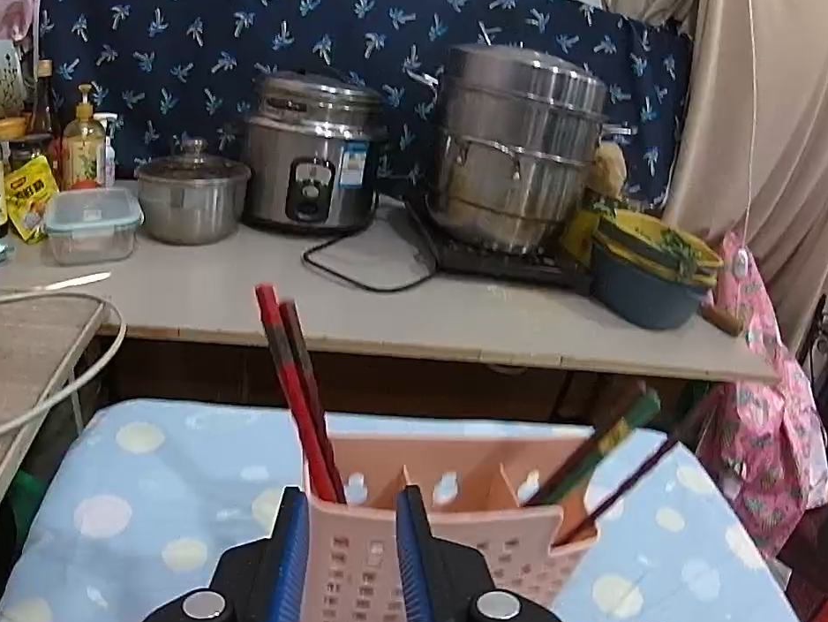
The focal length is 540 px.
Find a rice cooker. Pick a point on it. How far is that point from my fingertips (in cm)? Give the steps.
Where the fingertips would meet: at (350, 500), depth ~ 13.1 cm
Rice cooker: at (312, 151), depth ~ 80.3 cm
Ahead = object depth - fingertip depth = 80.3 - 13.1 = 67.2 cm
Right of the fingertips ~ -6.0 cm
Down from the fingertips ~ -35.7 cm
Straight-line distance = sqrt(ahead**2 + right**2 + down**2) = sqrt(67.2**2 + (-6.0)**2 + (-35.7)**2) = 76.3 cm
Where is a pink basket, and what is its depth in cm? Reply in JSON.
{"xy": [470, 481], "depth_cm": 33.4}
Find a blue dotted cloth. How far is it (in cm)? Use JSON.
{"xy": [161, 486], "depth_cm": 43.6}
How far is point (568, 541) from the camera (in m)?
0.309
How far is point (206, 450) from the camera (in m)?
0.484
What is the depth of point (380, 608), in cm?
29.9
